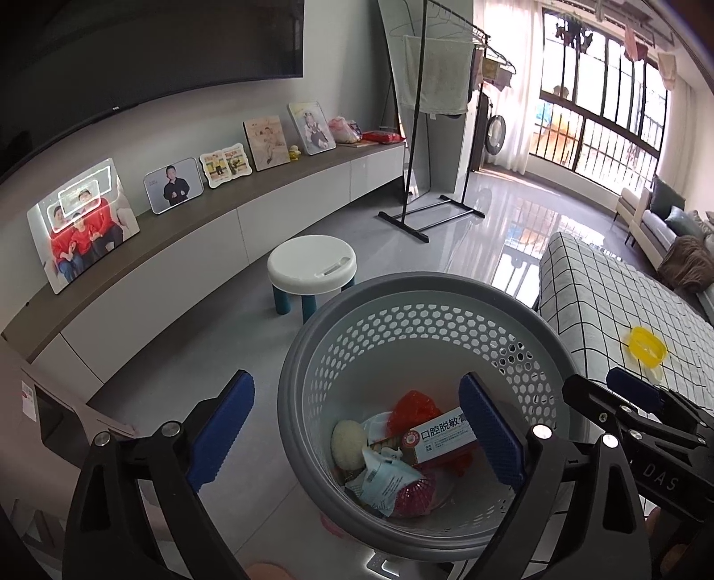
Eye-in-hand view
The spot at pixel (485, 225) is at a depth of 147cm.
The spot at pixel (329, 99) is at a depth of 107cm.
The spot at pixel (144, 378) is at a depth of 63cm.
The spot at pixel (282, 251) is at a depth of 78cm.
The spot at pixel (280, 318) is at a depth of 85cm.
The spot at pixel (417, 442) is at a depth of 30cm.
